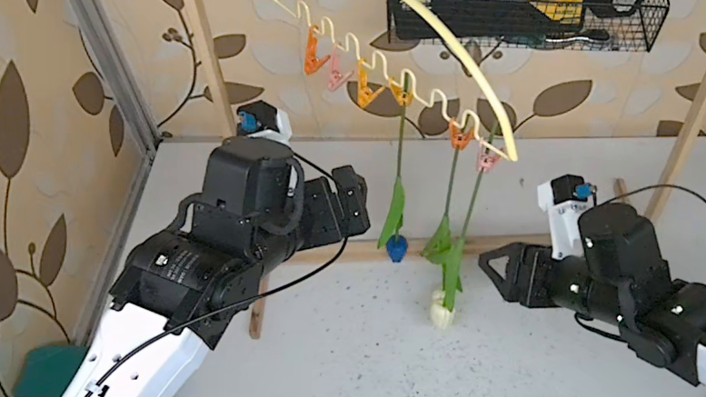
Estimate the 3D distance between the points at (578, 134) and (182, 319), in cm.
93.3
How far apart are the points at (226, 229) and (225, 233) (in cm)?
0.4
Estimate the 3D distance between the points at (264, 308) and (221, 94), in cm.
36.4
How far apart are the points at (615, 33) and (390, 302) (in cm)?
50.4
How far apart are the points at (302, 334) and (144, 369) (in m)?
0.56
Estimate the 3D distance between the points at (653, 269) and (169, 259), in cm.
42.2
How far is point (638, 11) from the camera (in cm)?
94.6
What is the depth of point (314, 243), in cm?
64.3
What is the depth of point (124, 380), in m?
0.44
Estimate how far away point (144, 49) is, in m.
1.12
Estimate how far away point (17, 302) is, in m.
0.90
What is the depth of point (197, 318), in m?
0.45
